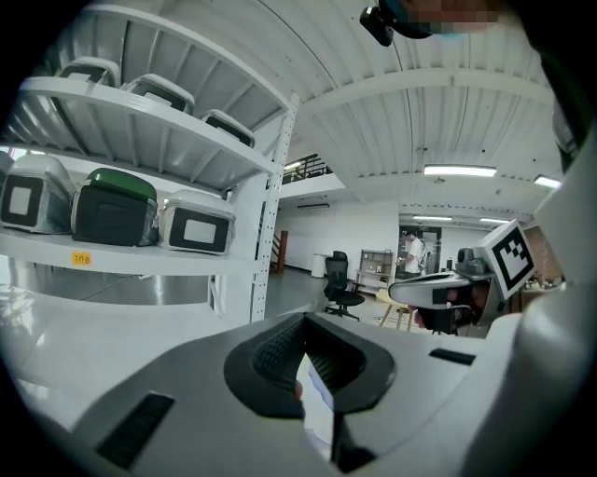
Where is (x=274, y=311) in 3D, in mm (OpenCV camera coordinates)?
(-339, 850, 1606)

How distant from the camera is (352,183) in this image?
9.395 feet

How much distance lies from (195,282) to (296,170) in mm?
4368

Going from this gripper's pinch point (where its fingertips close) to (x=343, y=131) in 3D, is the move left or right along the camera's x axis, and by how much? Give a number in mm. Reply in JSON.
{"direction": "right", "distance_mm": 609}

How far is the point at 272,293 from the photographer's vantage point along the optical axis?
7.280ft

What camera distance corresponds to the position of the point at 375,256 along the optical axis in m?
3.62

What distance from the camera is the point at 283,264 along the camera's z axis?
4052 millimetres

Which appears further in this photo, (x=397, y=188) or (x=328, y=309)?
(x=397, y=188)

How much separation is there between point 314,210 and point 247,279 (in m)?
4.29

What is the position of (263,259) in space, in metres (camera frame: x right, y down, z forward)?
(-0.157, 0.069, 0.554)

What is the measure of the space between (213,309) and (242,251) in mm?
464

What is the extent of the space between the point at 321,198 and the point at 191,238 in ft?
14.79

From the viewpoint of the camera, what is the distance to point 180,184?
0.72 m

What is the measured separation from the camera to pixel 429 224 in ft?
14.11

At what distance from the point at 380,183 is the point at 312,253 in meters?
2.98

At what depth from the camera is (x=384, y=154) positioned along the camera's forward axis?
6.573ft

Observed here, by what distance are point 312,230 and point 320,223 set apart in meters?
0.40

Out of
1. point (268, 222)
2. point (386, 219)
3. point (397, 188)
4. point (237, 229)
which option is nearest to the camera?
point (268, 222)

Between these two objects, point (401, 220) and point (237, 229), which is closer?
point (237, 229)

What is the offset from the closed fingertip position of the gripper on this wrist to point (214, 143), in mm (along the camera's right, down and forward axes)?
(-295, -375, 248)

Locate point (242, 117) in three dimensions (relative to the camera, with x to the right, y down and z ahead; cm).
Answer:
(-37.5, -79.0, 67.7)

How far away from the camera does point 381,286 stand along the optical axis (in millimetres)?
3162

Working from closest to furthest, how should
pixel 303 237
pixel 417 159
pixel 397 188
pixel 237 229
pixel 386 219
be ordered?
pixel 237 229 < pixel 417 159 < pixel 397 188 < pixel 386 219 < pixel 303 237

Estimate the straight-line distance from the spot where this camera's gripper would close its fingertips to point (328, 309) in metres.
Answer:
2.54

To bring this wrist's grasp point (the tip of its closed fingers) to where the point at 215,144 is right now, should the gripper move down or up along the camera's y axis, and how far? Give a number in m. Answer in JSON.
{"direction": "up", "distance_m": 0.376}

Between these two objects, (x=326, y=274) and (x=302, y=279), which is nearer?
(x=302, y=279)

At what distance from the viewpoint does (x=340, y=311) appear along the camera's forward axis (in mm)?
2081
